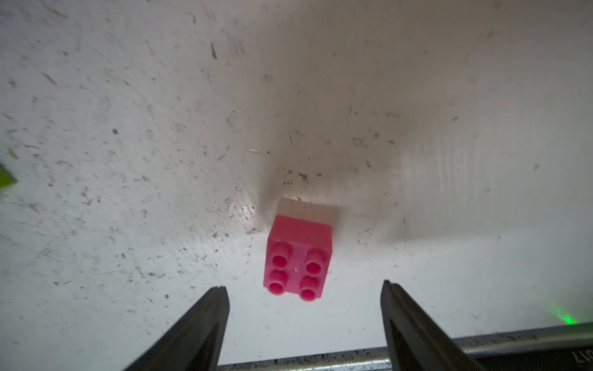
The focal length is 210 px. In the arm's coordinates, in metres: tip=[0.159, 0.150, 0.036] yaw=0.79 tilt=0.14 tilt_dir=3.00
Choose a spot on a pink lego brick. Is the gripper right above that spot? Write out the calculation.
Pink lego brick: pixel (297, 260)
Going straight down, the gripper lands at: (304, 281)
Error right in the picture ~ -0.003 m
Error up in the picture ~ 0.009 m
Picture right, in the arm's axes = (cos(yaw), sin(yaw)) = (cos(0.79), sin(0.79)) = (0.704, 0.710)
Picture up, in the arm's axes = (-sin(yaw), cos(yaw)) = (-0.710, 0.704)
Move = error right * picture right + error up * picture up = -0.003 * (0.704, 0.710) + 0.009 * (-0.710, 0.704) = (-0.009, 0.004) m
Goal = tip + move = (0.159, 0.150) + (-0.009, 0.004) = (0.150, 0.154) m
Length of the move = sqrt((-0.009)**2 + 0.004**2) = 0.010 m
Lined up (within 0.02 m)? 0.010 < 0.02, so yes
